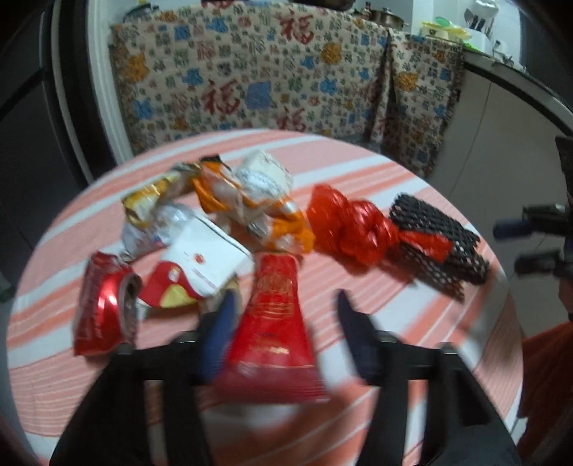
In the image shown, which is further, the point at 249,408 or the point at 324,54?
the point at 324,54

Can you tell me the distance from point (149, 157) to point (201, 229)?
0.944 feet

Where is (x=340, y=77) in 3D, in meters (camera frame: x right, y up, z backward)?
(0.203, 0.577, -0.633)

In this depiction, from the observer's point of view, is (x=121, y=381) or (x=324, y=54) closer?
(x=121, y=381)

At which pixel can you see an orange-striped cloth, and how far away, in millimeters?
(412,185), 287 millimeters

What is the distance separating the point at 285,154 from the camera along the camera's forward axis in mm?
322

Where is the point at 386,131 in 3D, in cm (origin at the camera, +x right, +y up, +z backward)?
(44.8, 46.2, -81.5)

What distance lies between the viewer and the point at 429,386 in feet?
0.17

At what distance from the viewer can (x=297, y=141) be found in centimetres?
36.0

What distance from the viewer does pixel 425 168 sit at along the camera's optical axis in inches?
28.80

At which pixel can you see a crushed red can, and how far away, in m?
(104, 308), 0.096 m

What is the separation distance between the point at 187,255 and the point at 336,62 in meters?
0.80

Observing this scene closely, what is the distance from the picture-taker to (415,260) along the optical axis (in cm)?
16.7

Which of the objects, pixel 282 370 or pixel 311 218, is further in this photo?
pixel 311 218

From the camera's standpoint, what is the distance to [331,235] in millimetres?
181

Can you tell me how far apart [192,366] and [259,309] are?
4.6cm

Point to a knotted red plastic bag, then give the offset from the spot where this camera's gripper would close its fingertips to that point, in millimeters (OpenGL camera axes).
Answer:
(350, 229), offset (53, 41, -40)

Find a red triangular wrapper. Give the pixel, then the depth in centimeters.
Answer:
(275, 329), 9.1 centimeters

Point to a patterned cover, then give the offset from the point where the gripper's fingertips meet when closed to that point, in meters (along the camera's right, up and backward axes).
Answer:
(269, 86), offset (-0.048, 0.505, -0.446)

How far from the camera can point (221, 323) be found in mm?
85

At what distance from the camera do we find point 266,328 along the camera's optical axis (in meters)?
0.09
